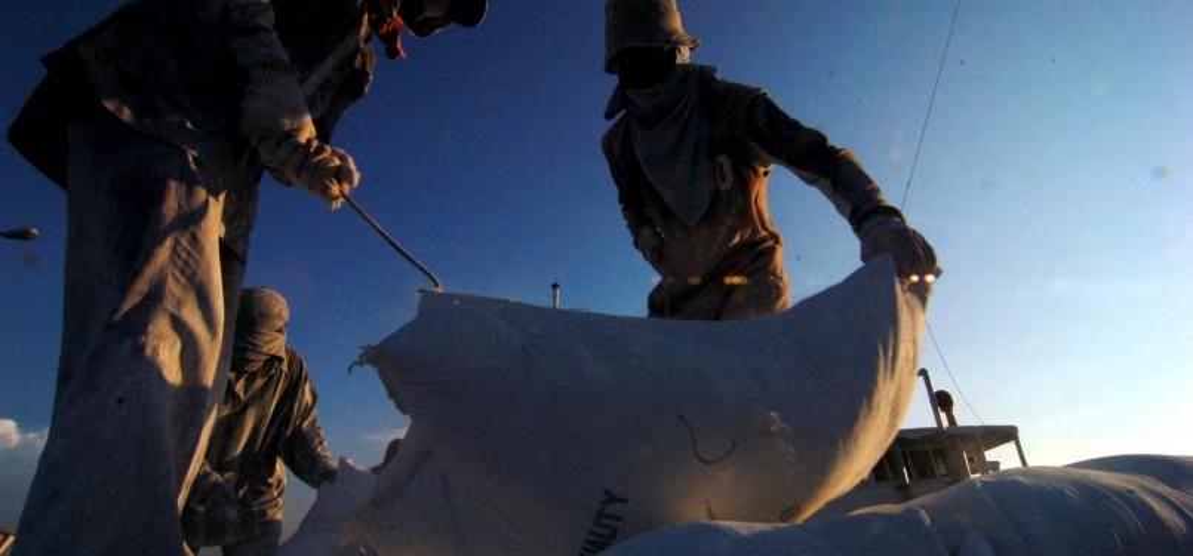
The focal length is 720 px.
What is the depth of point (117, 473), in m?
0.982
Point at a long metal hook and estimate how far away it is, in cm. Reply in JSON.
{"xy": [394, 245], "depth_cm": 129.0}
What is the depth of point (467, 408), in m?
0.955
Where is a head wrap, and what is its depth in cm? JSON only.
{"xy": [673, 137], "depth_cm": 188.6}
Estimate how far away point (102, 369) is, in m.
1.017
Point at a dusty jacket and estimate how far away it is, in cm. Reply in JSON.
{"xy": [735, 205], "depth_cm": 183.2}
